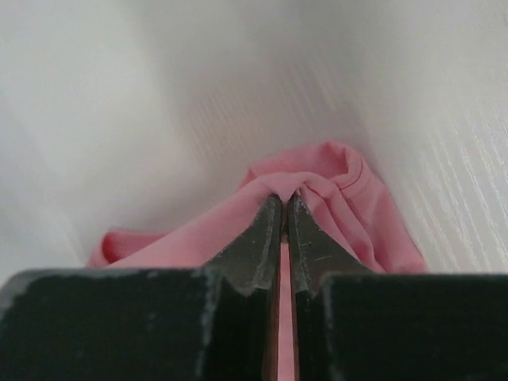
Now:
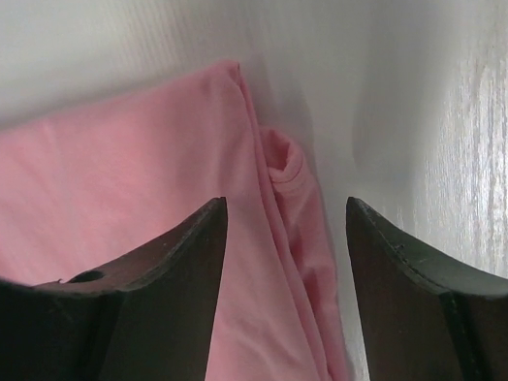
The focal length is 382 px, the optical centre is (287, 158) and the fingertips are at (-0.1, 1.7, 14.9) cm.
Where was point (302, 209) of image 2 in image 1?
[376, 210]
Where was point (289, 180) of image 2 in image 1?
[354, 182]
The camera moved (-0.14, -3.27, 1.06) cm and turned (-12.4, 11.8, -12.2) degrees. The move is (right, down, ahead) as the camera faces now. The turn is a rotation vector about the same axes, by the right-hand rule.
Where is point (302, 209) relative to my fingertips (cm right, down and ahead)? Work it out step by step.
Same point in image 1: (376, 210)
Lens distortion: small
With the camera's turn undone = (376, 210) rotated by (12.4, -11.8, 12.2) degrees = (292, 136)
Parallax in y = 136 - 209 = -73 px
Pixels from centre = 136 - 158 = -22 px
Depth = (focal length * move down - pixels from centre * move ahead) / parallax = (382 * (-3.27) - (-22) * 1.06) / (-73) = (-1249.14 - (-23.32)) / (-73) = -1225.82 / (-73) = 16.8 cm
Right of the camera = (x - centre x) * depth / focal length = (302 - 287) * 16.8 / 382 = 0.7 cm
Down from the camera = (y - centre y) * depth / focal length = (209 - 158) * 16.8 / 382 = 2.2 cm
From the fingertips = (right, down, depth) - fingertips = (0.7, 2.2, 16.8) - (-0.1, 1.7, 14.9) = (0.8, 0.5, 1.9) cm
Between the fingers? no
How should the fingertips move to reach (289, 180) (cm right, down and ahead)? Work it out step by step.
Same point in image 1: (354, 182)
Lens distortion: small
With the camera's turn undone = (354, 182) rotated by (12.4, -11.8, 12.2) degrees = (277, 105)
Parallax in y = 105 - 180 = -75 px
Pixels from centre = 105 - 158 = -53 px
Depth = (focal length * move down - pixels from centre * move ahead) / parallax = (382 * (-3.27) - (-53) * 1.06) / (-75) = (-1249.14 - (-56.18)) / (-75) = -1192.96 / (-75) = 15.9 cm
Right of the camera = (x - centre x) * depth / focal length = (289 - 287) * 15.9 / 382 = 0.1 cm
Down from the camera = (y - centre y) * depth / focal length = (180 - 158) * 15.9 / 382 = 0.9 cm
From the fingertips = (right, down, depth) - fingertips = (0.1, 0.9, 15.9) - (-0.1, 1.7, 14.9) = (0.2, -0.8, 1.0) cm
Between the fingers? maybe
